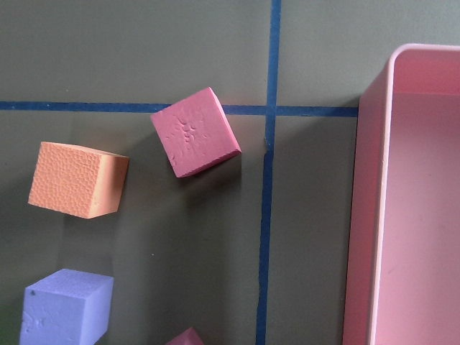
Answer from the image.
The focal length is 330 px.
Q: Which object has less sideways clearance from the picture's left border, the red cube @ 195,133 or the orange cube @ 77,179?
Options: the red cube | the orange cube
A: the orange cube
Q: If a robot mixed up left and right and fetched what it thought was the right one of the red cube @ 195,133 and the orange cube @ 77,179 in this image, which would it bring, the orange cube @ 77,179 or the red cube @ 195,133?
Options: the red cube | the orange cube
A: the orange cube
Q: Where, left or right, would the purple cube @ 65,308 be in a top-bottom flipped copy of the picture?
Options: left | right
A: left
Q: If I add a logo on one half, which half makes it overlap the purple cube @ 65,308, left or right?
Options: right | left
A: left
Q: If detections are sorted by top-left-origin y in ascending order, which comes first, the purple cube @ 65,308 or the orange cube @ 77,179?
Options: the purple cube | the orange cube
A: the orange cube
